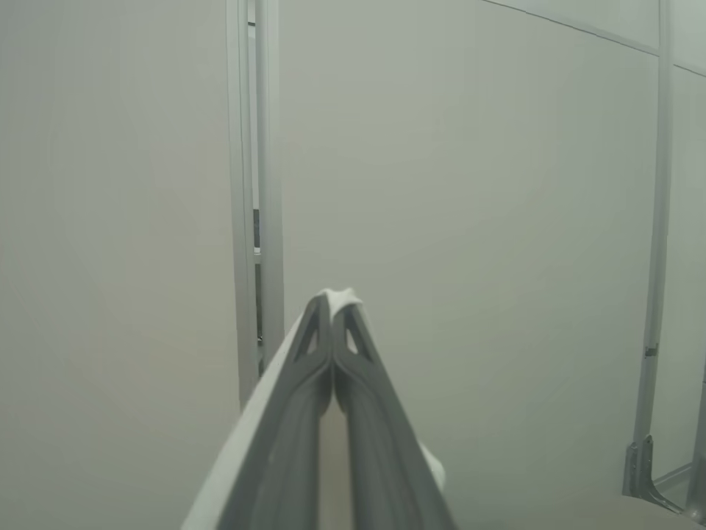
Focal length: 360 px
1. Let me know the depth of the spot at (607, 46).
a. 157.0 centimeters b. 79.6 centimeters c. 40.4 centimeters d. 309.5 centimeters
b
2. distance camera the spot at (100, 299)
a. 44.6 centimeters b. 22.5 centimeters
a
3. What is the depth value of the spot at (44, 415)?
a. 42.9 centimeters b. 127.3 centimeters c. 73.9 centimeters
a
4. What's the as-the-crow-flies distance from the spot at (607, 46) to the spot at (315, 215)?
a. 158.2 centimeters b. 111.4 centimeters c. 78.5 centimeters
c
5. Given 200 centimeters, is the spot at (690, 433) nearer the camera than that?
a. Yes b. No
a
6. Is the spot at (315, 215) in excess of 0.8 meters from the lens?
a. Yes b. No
b
